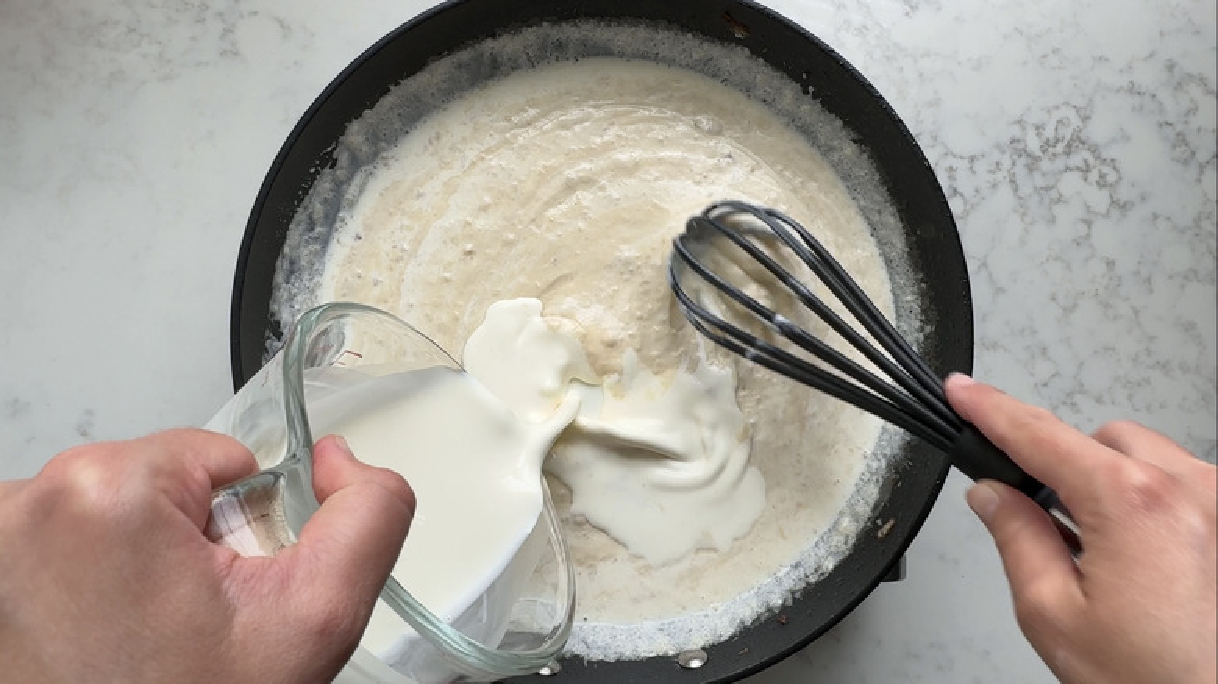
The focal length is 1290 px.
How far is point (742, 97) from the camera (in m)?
0.604
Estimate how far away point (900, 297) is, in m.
0.598
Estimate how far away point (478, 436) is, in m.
0.507
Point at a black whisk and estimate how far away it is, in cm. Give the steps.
Position in the image: (847, 374)
Opposite edges: (687, 230), (1078, 539)
Span in pixels = sqrt((1078 - 687)**2 + (539 - 230)**2) = 498 px
Physical span ~ 19.5 cm
Distance from the camera = focal length * physical span / span in pixels = 1290 * 19.5 / 498 = 50.5 cm
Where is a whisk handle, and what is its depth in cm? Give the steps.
Position in the image: (1012, 475)
Opposite edges: (956, 438), (1081, 544)
Span in pixels = sqrt((1081 - 956)**2 + (544 - 438)**2) = 164 px
Physical span ~ 5.7 cm
Distance from the camera = focal length * physical span / span in pixels = 1290 * 5.7 / 164 = 44.8 cm
